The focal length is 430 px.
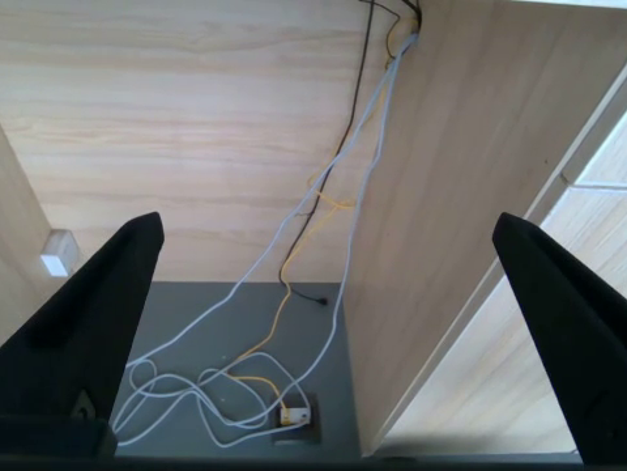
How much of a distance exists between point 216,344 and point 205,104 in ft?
1.826

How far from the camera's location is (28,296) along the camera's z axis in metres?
0.902

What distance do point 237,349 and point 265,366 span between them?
0.264 ft

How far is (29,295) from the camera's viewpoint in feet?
2.978

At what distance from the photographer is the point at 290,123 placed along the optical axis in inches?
33.44

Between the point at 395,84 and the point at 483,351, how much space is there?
1.550ft

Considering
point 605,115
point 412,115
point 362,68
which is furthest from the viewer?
point 362,68

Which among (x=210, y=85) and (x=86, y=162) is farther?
(x=86, y=162)

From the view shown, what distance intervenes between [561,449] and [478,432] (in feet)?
0.667

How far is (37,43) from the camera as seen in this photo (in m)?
0.728

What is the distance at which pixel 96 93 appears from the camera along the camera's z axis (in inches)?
31.18

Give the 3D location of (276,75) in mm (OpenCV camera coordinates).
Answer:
(-64, -274, 782)

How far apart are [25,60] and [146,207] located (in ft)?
1.189

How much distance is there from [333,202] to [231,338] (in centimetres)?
41.0

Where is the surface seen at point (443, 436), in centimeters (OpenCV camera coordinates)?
(22.6, 35.0, 77.9)

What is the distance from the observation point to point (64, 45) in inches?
28.79

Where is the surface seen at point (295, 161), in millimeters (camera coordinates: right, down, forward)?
(-35, -145, 910)

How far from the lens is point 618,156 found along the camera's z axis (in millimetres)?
327

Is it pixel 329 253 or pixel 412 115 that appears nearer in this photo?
pixel 412 115

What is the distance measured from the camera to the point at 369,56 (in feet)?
2.492

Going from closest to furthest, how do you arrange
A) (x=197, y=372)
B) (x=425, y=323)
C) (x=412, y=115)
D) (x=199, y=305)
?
(x=425, y=323)
(x=412, y=115)
(x=197, y=372)
(x=199, y=305)

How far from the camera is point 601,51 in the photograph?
32.6 centimetres

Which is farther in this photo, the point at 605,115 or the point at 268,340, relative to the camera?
the point at 268,340
